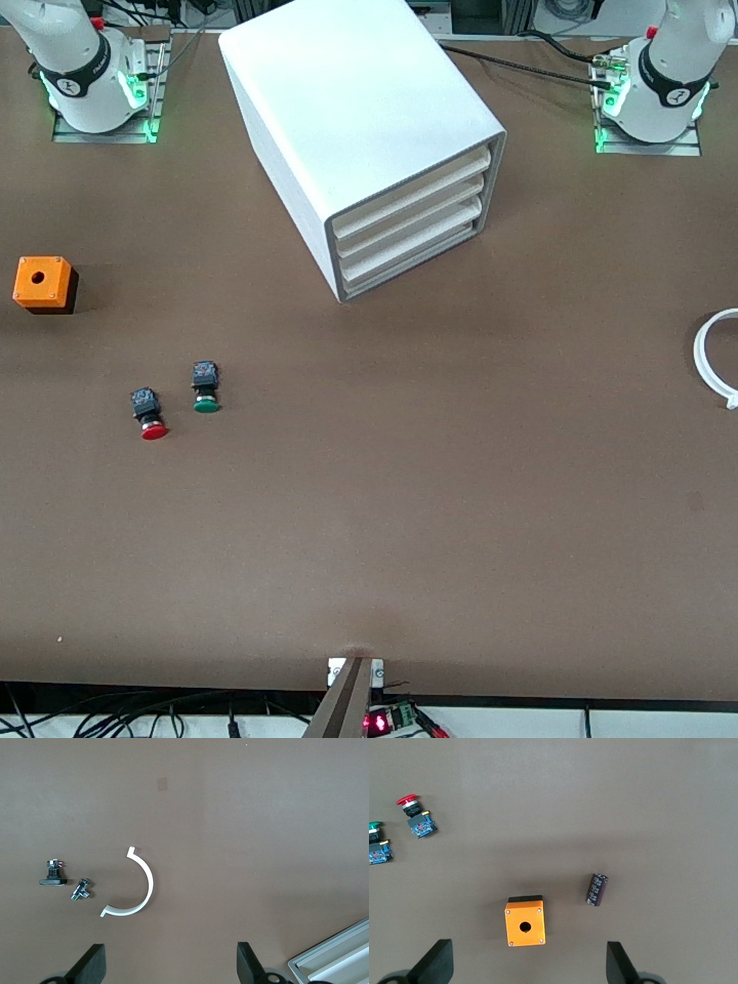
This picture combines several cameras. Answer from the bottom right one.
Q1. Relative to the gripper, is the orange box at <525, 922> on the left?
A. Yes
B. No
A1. A. Yes

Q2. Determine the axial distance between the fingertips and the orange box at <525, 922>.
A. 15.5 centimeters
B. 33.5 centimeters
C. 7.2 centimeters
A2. B. 33.5 centimeters

